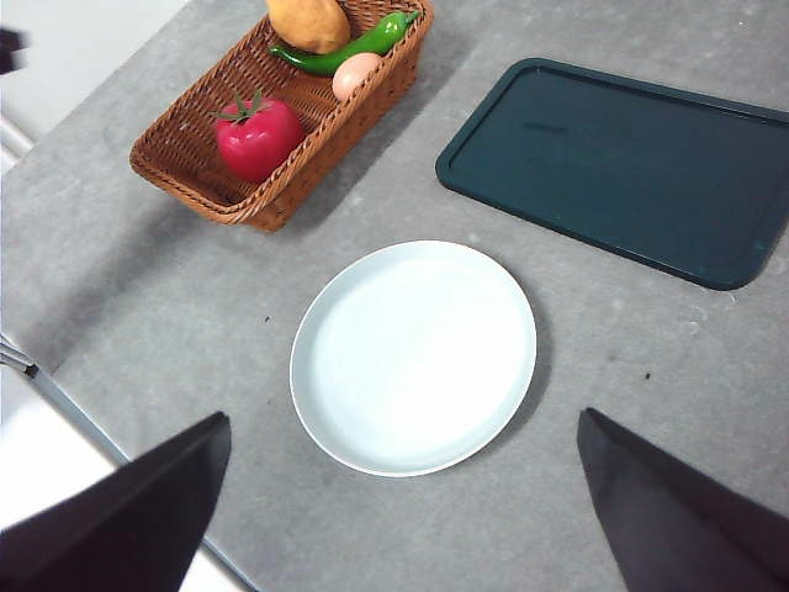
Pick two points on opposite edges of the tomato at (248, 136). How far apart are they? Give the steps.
Actual size ≈ 7.6 cm
Opposite edges: (224, 161), (283, 103)
Size in pixels = √((283 − 224)² + (161 − 103)²) = 83 px
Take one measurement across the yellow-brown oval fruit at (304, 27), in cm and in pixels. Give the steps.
Actual size ≈ 7.7 cm
Opposite edges: (273, 27), (349, 27)
Size in pixels = 349 − 273 = 76 px
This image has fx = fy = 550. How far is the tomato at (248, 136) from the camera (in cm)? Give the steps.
Depth = focal length × actual size ÷ size in pixels = 550 × 7.6 ÷ 83 = 50.4 cm
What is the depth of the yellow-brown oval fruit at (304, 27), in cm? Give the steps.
Depth = focal length × actual size ÷ size in pixels = 550 × 7.7 ÷ 76 = 55.7 cm
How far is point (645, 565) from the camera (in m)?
0.095
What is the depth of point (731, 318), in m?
0.368
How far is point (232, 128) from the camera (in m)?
0.501
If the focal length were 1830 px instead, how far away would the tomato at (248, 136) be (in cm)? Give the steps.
Depth = focal length × actual size ÷ size in pixels = 1830 × 7.6 ÷ 83 = 167.6 cm
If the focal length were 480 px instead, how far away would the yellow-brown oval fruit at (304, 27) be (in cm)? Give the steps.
Depth = focal length × actual size ÷ size in pixels = 480 × 7.7 ÷ 76 = 48.6 cm
